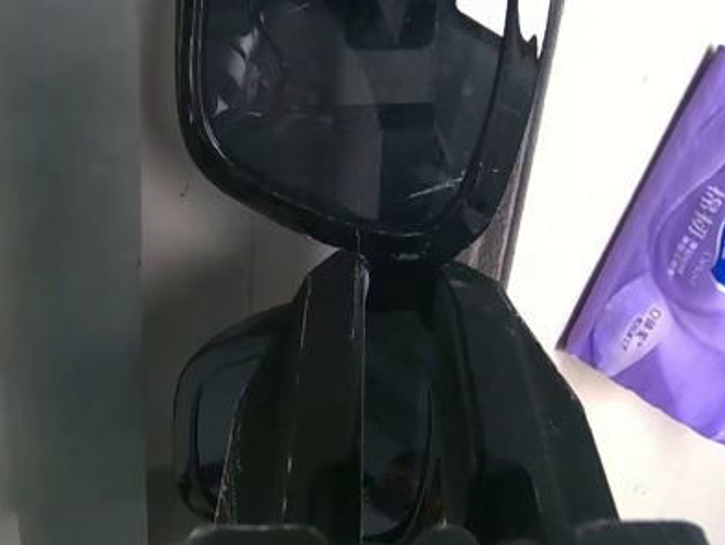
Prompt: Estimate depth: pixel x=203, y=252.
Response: 15.9 centimeters

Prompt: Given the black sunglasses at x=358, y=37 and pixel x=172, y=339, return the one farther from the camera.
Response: pixel x=172, y=339

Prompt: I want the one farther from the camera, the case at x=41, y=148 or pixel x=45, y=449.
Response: pixel x=45, y=449

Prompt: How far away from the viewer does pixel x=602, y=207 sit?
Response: 24.9 centimeters

